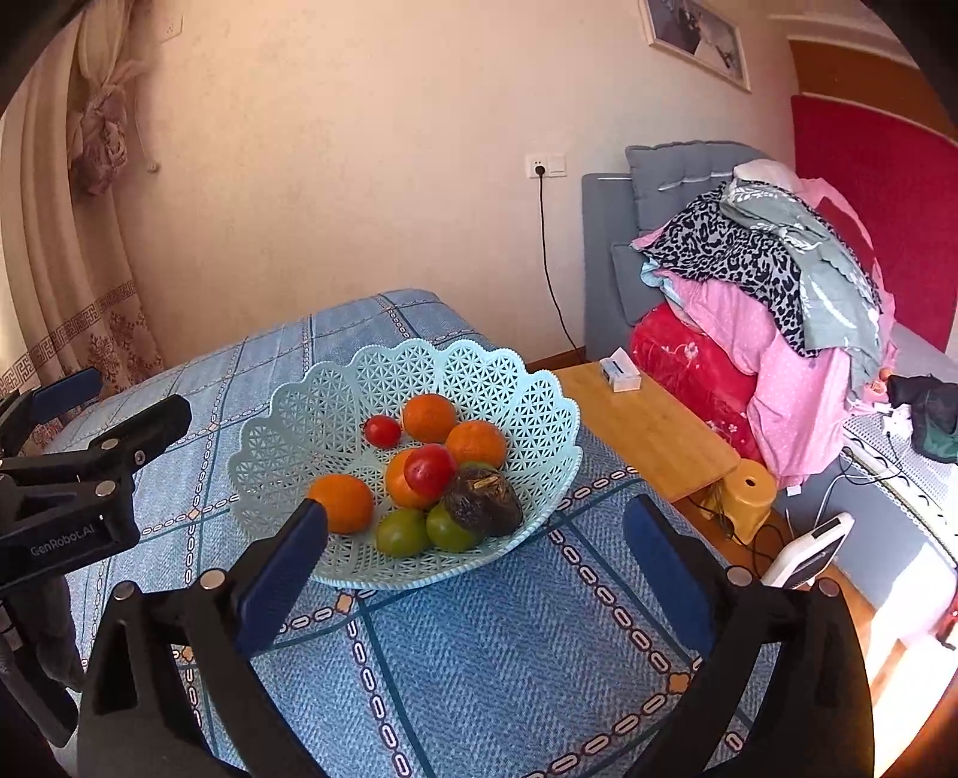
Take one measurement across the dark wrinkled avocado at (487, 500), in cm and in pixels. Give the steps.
Physical span ≈ 3.0 cm
Endpoints: (468, 530), (503, 476)
Span in pixels = √((503 − 468)² + (530 − 476)²) = 64 px
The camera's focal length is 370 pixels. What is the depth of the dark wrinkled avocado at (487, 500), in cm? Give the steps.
Distance = focal length × physical span / span in pixels = 370 × 3.0 / 64 = 17.3 cm
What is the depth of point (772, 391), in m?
0.771
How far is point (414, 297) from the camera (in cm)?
53.7
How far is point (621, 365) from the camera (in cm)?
106.6
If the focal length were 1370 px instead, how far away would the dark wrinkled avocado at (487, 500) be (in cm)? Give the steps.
Distance = focal length × physical span / span in pixels = 1370 × 3.0 / 64 = 64.2 cm
